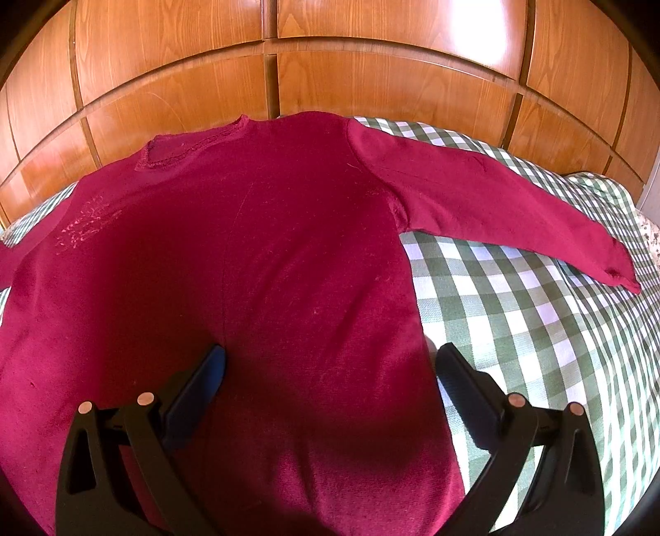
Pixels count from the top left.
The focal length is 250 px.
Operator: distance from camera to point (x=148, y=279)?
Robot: 0.123 m.
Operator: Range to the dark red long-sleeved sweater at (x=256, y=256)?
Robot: 0.130 m.
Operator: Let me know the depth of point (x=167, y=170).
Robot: 0.192 m.
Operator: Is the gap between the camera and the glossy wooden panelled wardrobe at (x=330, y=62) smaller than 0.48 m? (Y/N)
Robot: Y.
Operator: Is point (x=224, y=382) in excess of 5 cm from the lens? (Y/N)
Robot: Y.
